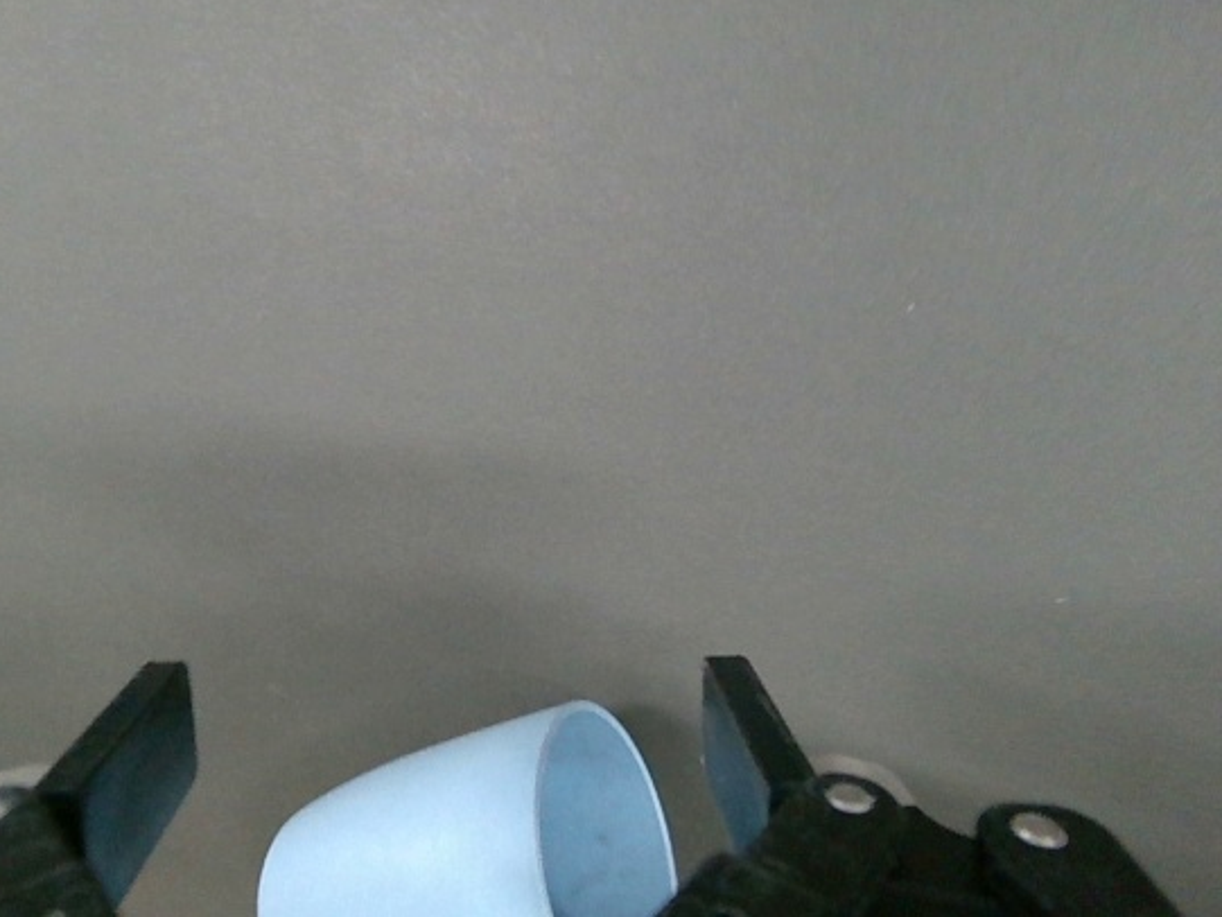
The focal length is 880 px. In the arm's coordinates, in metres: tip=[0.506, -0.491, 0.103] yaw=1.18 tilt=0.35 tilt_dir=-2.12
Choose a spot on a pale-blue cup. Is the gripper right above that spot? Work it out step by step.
Pale-blue cup: at (479, 827)
Spot straight below the gripper: (598, 572)
Offset right in the image: about -0.013 m
Offset up in the image: about -0.049 m
Image right, in the arm's axes = (cos(yaw), sin(yaw)) = (cos(1.18), sin(1.18)) = (0.381, 0.925)
Image up, in the arm's axes = (-sin(yaw), cos(yaw)) = (-0.925, 0.381)
Move = offset right * image right + offset up * image up = -0.013 * (0.381, 0.925) + (-0.049) * (-0.925, 0.381) = (0.040, -0.031) m
New position = tip + move = (0.506, -0.491) + (0.040, -0.031) = (0.546, -0.522) m
Distance to move = sqrt(0.040^2 + (-0.031)^2) = 0.051 m
Lined up (within 0.02 m)? 0.051 >= 0.02, so no
